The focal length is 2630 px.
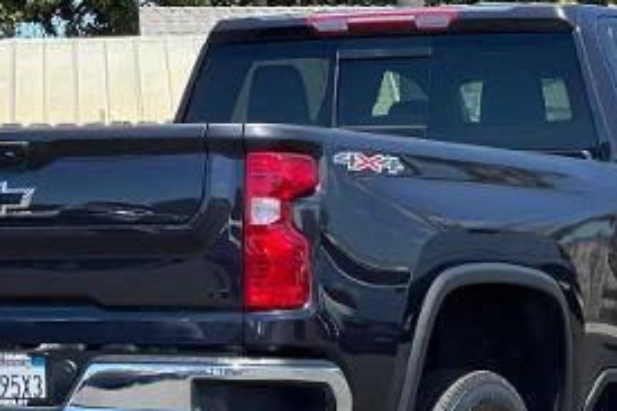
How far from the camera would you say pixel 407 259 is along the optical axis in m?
8.10

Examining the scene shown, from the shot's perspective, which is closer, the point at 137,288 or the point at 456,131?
the point at 137,288

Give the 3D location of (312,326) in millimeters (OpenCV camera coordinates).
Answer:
(13, 357, 7768)

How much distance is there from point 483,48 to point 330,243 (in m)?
2.07

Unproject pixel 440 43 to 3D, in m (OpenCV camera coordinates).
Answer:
(0.49, -0.60, 9.81)

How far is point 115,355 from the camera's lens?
7905 mm

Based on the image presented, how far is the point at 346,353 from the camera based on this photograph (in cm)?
786

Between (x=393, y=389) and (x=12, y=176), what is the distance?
4.44 feet

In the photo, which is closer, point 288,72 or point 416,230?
point 416,230

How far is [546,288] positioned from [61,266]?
166 centimetres

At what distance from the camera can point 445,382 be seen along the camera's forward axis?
8446 mm

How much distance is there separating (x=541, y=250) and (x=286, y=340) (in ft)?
4.30

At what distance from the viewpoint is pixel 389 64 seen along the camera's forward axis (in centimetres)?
995

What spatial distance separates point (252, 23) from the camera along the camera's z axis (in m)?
10.3

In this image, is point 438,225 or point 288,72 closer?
point 438,225

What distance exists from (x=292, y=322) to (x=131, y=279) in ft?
1.80

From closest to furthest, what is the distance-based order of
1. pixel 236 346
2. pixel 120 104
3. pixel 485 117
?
pixel 236 346, pixel 485 117, pixel 120 104

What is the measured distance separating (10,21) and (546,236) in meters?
45.5

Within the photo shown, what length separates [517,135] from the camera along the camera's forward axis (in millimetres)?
9561

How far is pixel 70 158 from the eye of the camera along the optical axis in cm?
808

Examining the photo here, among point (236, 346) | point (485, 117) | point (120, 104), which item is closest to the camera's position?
point (236, 346)

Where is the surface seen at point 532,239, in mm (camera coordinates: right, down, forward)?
(740, 111, 8681)

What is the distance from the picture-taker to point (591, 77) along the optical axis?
9452mm
